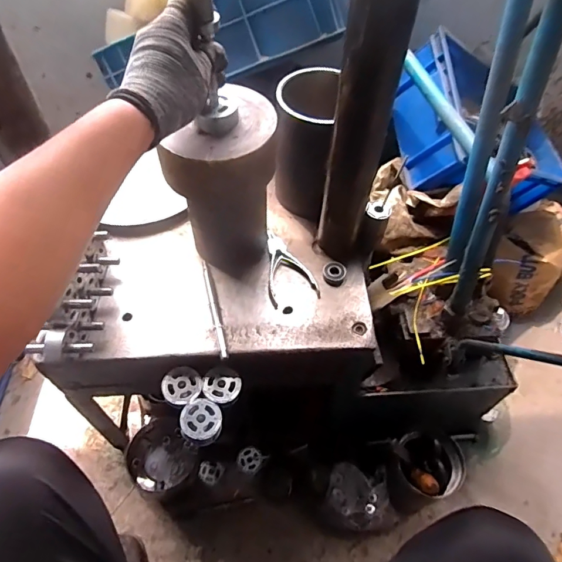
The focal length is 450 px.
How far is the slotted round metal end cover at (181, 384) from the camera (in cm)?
60.3
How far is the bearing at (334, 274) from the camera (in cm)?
67.0
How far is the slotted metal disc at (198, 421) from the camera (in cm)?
58.2
